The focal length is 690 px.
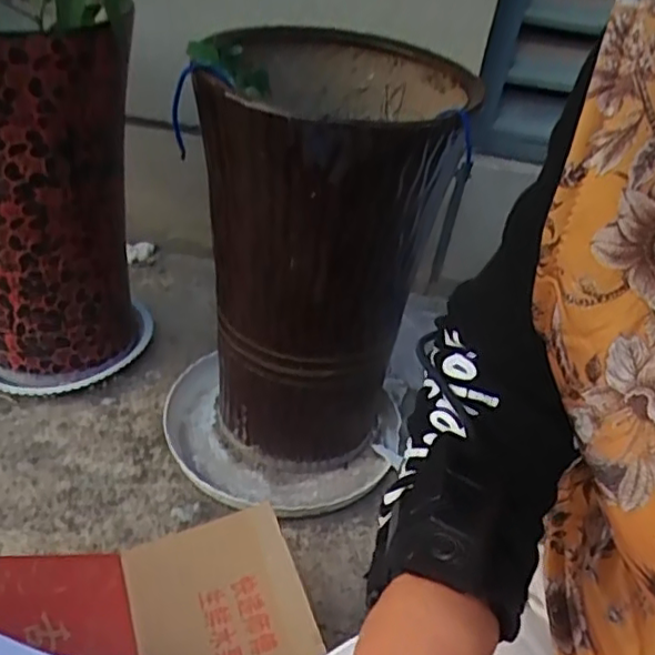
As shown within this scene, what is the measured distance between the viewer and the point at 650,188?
0.706ft

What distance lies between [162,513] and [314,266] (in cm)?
37.0

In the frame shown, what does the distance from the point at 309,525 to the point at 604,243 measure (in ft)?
2.294

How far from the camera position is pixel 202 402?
1.016 metres

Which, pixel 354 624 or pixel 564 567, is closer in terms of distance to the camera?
pixel 564 567

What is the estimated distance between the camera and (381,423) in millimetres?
1035

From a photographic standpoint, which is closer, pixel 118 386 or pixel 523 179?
pixel 118 386

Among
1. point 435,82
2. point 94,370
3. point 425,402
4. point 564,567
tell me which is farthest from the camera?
point 94,370

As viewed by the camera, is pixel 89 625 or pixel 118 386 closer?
pixel 89 625

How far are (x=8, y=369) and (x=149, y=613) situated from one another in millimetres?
480

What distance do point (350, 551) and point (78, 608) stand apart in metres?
0.341

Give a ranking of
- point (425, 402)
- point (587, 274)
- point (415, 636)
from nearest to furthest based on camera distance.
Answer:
point (587, 274), point (415, 636), point (425, 402)

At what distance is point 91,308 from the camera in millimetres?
1002

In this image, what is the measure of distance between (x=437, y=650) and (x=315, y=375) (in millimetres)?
554

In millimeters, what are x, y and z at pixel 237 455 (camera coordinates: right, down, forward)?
(-123, 175, 938)

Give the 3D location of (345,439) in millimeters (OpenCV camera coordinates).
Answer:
(24, 149, 919)

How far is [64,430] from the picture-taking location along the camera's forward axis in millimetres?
953

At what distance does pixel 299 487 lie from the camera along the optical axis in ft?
2.948

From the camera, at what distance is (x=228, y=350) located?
86.3cm

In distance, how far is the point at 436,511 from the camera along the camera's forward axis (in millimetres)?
252

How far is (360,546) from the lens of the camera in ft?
2.807

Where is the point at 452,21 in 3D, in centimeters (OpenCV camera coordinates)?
(19.5, -47.7, 107.3)

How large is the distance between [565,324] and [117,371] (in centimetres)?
89.6
